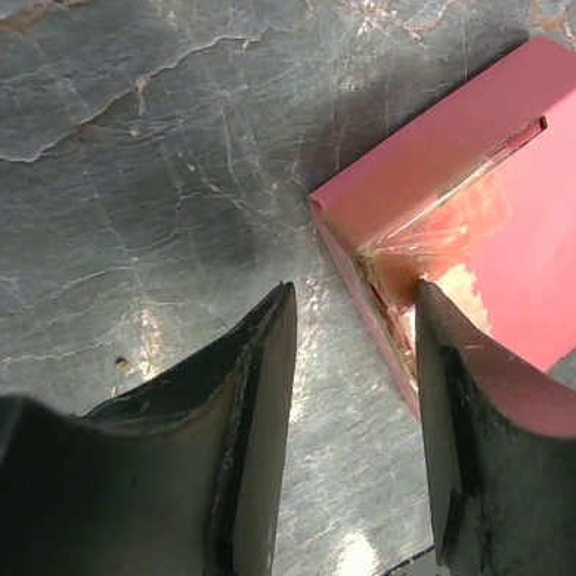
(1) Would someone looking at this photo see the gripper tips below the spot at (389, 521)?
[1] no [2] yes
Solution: 1
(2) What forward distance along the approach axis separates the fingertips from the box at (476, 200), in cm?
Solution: 1.5 cm
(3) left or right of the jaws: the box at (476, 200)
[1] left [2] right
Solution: 2
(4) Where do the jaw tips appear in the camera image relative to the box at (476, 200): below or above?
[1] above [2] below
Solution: 2
